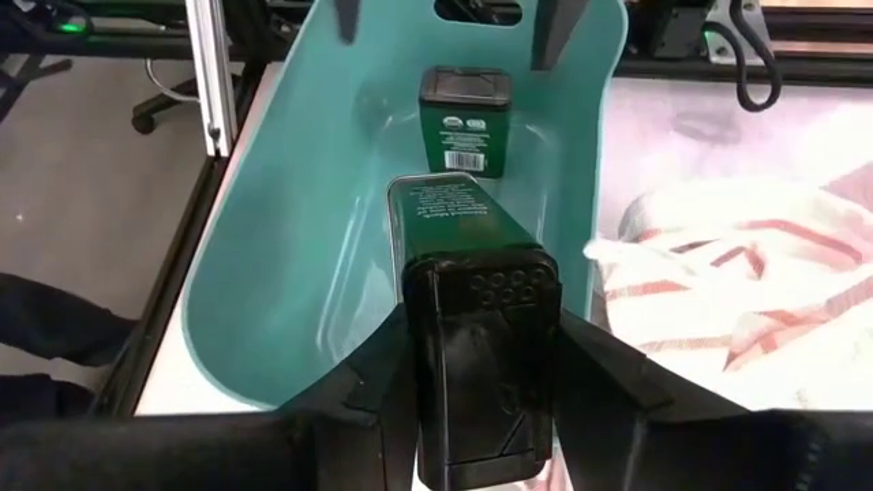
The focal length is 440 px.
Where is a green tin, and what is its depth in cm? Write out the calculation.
Position in the image: (465, 96)
Edges: (420, 117), (507, 125)
Apparent size = √((507 − 420)² + (125 − 117)²) = 87 px
Physical size ≈ 5.8 cm
Depth = focal length × physical size ÷ apparent size = 440 × 5.8 ÷ 87 = 29.3 cm
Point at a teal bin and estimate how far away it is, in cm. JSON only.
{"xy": [289, 292], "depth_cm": 30.1}
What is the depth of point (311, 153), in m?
0.30
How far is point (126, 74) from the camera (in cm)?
166.2
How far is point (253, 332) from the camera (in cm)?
26.3
